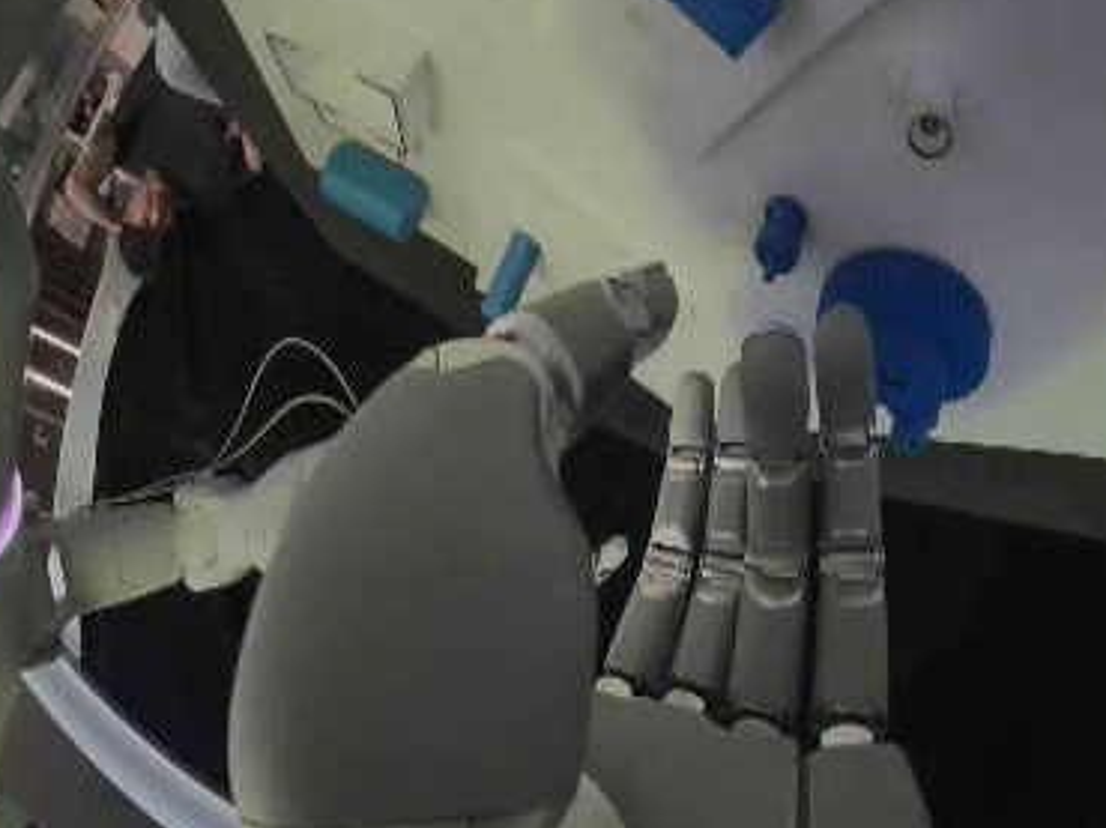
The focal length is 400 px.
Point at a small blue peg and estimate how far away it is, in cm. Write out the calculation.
Position in the image: (778, 234)
Opposite edges: (771, 278), (788, 199)
Size in the image = sqrt((788 - 771)^2 + (278 - 199)^2) = 81 px
Real size: about 2.0 cm
Depth = focal length * real size / size in the image = 400 * 2.0 / 81 = 9.9 cm
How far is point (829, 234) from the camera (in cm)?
10.1
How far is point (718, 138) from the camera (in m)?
0.093
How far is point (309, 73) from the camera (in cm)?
11.4
